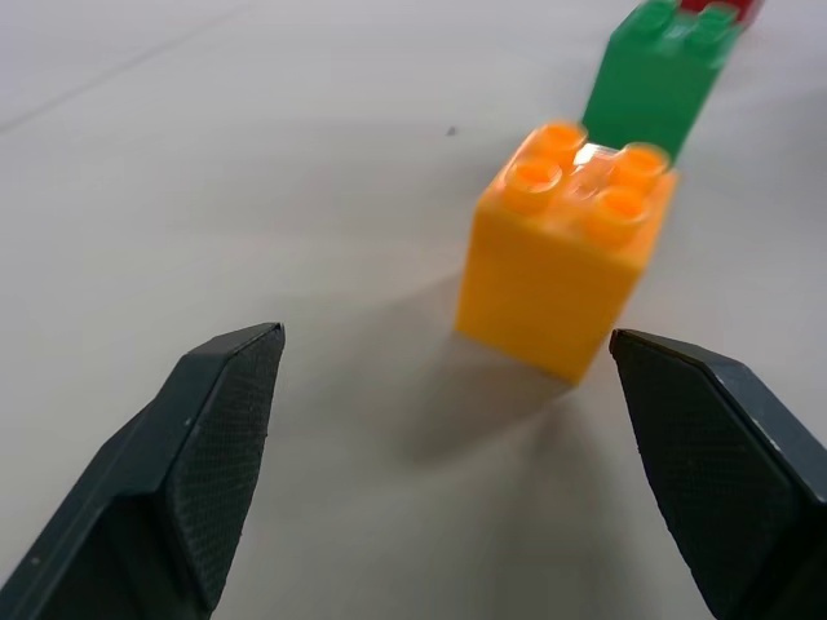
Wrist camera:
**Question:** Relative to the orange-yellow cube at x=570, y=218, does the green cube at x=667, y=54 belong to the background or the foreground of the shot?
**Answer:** The background.

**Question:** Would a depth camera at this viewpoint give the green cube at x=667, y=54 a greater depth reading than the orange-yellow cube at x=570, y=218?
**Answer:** Yes.

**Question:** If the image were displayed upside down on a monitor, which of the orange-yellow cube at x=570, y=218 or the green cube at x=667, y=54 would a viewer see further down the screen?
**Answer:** The green cube.

